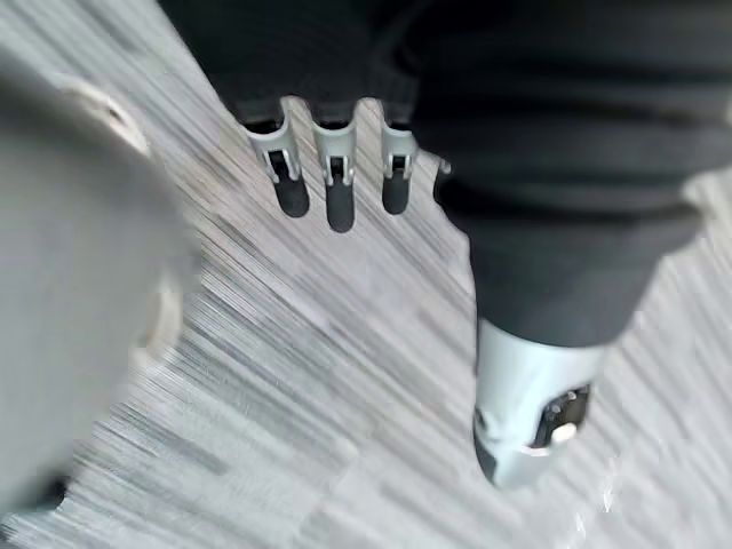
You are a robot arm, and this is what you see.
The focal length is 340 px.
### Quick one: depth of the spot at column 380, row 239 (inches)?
Approx. 23.5 inches

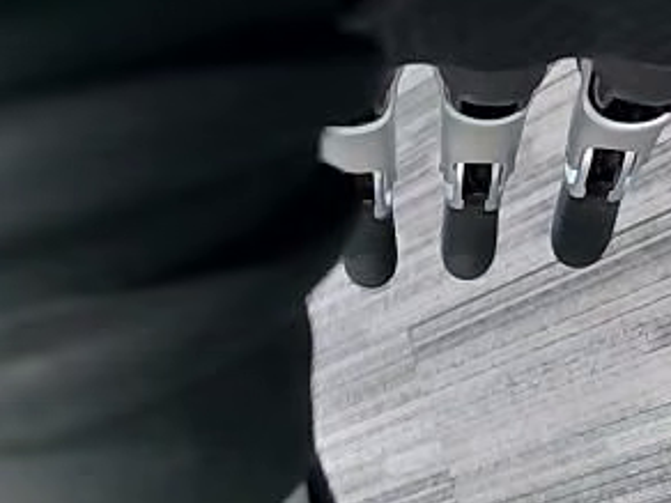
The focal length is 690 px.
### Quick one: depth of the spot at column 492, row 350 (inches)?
Approx. 25.3 inches

